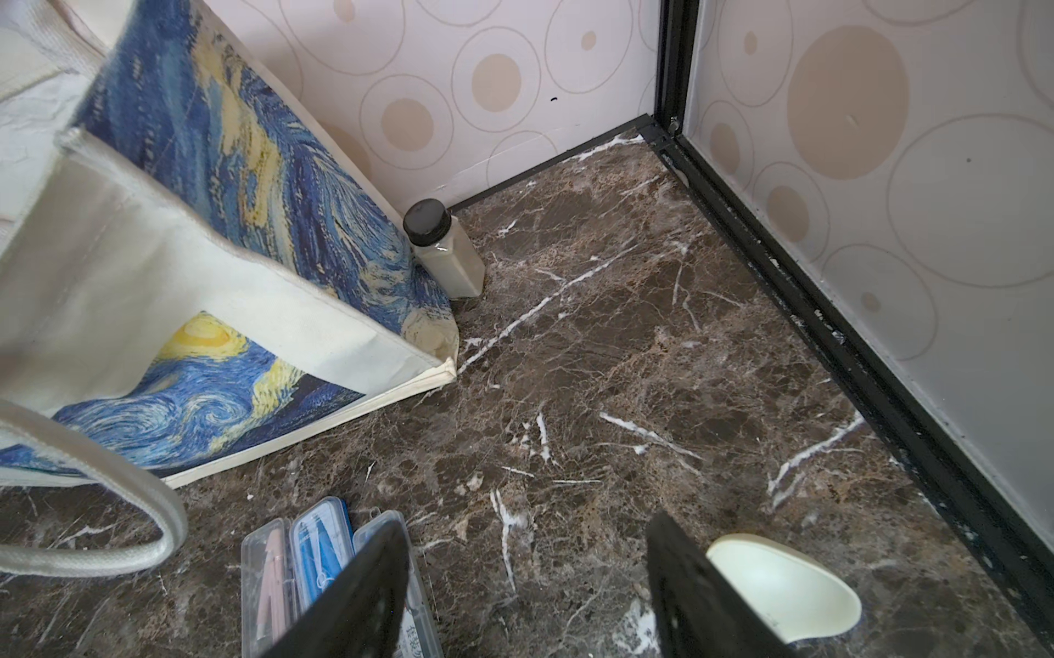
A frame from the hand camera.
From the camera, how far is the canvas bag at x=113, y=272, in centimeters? 15.1 cm.
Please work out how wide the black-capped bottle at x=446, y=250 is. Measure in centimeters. 5.2 cm.
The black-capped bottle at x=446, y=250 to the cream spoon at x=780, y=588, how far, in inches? 13.1 in.
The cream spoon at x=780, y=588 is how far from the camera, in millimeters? 222 mm.
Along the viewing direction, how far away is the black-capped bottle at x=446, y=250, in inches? 13.4 in.
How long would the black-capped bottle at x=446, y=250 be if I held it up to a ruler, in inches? 4.2 in.
